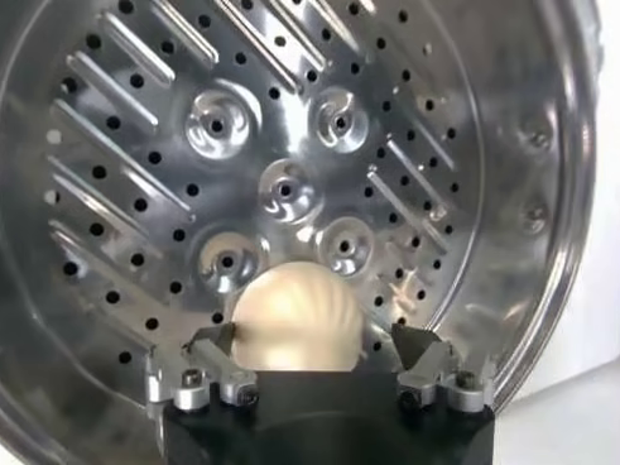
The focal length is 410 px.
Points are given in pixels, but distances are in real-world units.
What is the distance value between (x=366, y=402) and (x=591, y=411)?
0.533m

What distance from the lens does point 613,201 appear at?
0.577m

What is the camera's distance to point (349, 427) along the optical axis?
133 mm

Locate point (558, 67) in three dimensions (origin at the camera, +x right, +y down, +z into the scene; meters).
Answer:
(0.128, -0.085, 0.216)

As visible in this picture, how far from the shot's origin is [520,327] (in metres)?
0.232

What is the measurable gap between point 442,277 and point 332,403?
0.159m

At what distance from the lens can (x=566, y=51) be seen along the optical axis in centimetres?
21.1

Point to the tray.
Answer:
(267, 164)

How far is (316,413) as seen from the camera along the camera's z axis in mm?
139

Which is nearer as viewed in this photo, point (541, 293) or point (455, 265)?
point (541, 293)

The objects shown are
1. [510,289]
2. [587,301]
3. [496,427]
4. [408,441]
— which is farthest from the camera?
[587,301]

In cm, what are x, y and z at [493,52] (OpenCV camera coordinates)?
(10.4, -10.3, 23.9)

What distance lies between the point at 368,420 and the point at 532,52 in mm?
204

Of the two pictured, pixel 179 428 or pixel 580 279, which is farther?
pixel 580 279

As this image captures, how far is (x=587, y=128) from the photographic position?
22.1 centimetres

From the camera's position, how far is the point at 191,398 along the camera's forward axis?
0.139 metres

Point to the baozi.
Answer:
(297,325)

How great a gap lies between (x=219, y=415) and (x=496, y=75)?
233 mm

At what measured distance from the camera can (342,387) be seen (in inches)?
6.06
